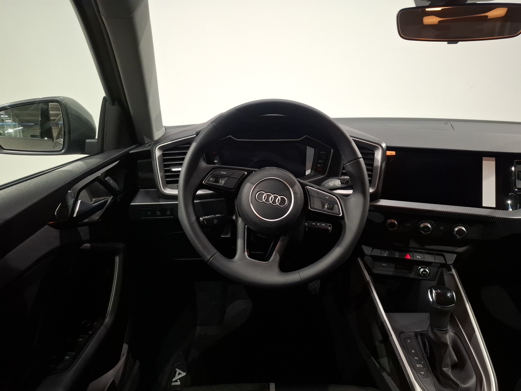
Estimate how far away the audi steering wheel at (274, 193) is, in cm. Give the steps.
Endpoints: (178, 193), (368, 193)
Actual span ≈ 38.3 cm
Apparent span = 368 - 178 = 190 px
Focal length ≈ 350 px
Depth = focal length · actual span / apparent span = 350 · 38.3 / 190 = 70.6 cm
